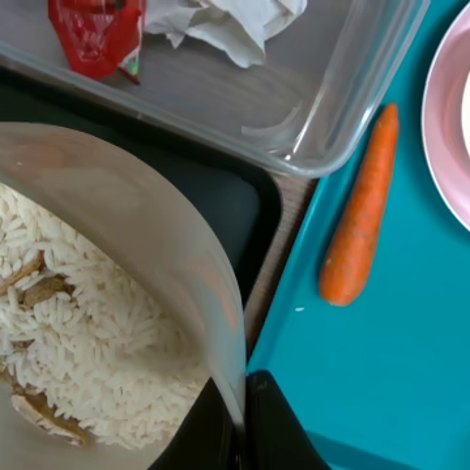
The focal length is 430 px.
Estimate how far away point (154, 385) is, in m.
0.111
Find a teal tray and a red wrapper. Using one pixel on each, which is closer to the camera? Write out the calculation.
Teal tray: pixel (411, 371), depth ≈ 29.5 cm
Red wrapper: pixel (98, 25), depth ≈ 19.8 cm
Compare the depths: 19.8 < 29.5
Answer: red wrapper
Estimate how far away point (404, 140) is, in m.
0.274
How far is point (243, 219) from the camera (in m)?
0.276
